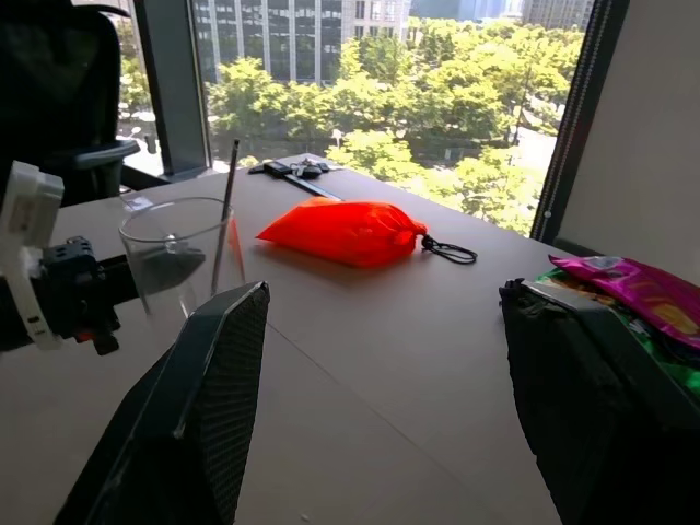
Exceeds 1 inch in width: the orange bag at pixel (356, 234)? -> yes
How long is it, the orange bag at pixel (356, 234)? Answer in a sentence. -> It's about 7.4 inches long.
